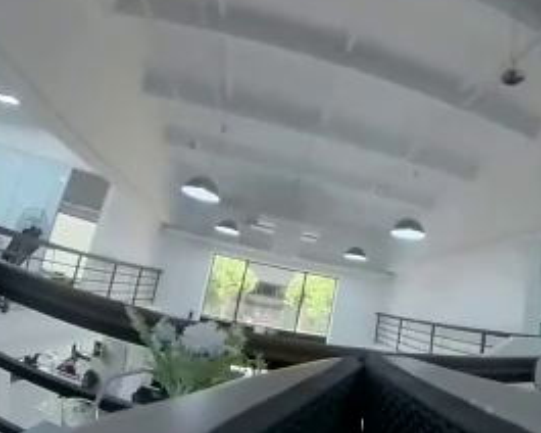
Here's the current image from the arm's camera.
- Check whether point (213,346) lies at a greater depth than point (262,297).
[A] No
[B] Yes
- [A] No
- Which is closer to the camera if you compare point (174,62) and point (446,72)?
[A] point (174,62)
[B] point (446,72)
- [B] point (446,72)
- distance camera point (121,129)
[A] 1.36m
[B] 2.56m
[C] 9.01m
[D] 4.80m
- [D] 4.80m
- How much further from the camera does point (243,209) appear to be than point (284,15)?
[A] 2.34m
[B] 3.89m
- [B] 3.89m
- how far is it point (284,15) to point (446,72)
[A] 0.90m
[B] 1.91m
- [B] 1.91m
